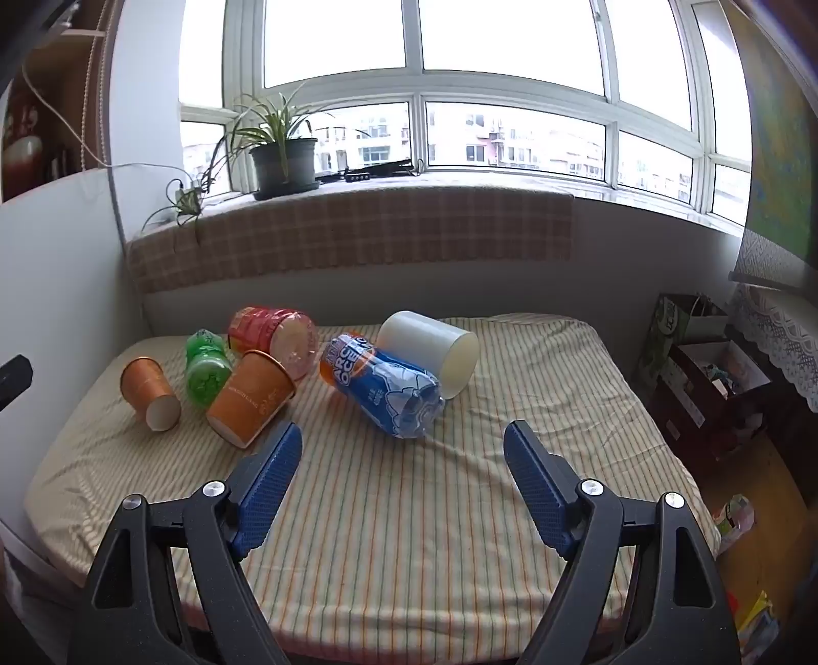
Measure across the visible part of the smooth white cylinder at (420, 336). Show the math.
True size ≈ 10.7 cm
Opposite edges: (392, 315), (471, 375)
Size in the image = √((471 - 392)² + (375 - 315)²) = 99 px
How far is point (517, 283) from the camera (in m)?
0.54
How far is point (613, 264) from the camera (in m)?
0.52
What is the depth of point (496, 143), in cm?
105.6
